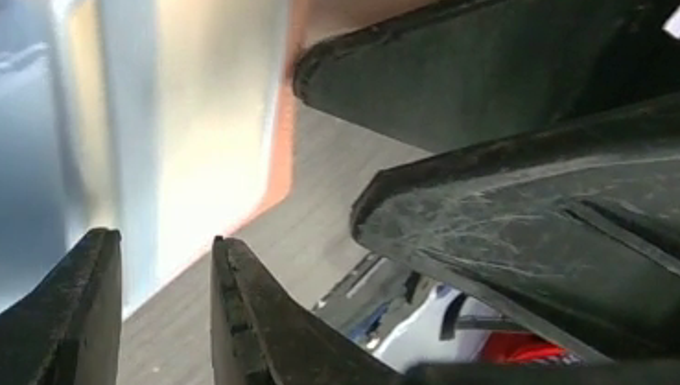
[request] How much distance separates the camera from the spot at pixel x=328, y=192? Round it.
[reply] around 27 centimetres
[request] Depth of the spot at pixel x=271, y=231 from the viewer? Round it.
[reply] around 25 centimetres
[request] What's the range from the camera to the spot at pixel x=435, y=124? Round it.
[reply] around 20 centimetres
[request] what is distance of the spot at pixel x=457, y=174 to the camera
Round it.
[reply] around 14 centimetres
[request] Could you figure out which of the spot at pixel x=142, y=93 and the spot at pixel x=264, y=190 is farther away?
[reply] the spot at pixel x=264, y=190
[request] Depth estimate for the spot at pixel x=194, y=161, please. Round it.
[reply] around 17 centimetres
